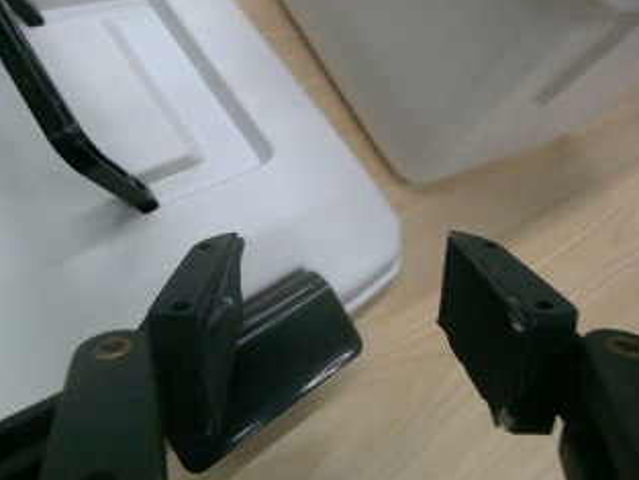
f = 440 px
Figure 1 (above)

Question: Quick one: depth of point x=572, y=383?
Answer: 7.0 cm

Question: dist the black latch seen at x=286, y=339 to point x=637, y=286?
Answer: 20.0 cm

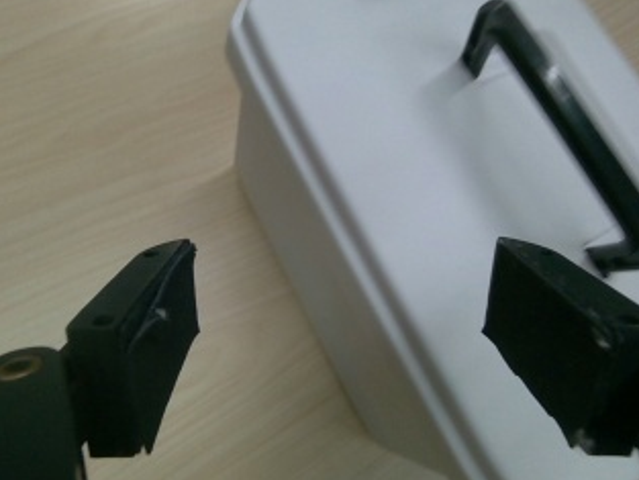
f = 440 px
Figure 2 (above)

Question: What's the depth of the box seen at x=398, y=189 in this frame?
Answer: 16.8 cm

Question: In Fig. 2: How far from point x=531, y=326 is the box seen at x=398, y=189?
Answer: 8.9 cm

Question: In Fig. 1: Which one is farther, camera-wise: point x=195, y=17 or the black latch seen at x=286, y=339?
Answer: point x=195, y=17

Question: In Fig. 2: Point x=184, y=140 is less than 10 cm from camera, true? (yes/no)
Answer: no

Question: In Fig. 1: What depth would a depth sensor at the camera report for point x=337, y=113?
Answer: 22.9 cm

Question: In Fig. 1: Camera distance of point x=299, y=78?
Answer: 23.0 cm

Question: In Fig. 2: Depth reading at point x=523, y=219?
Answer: 17.9 cm

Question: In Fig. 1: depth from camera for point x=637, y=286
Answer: 23.8 cm

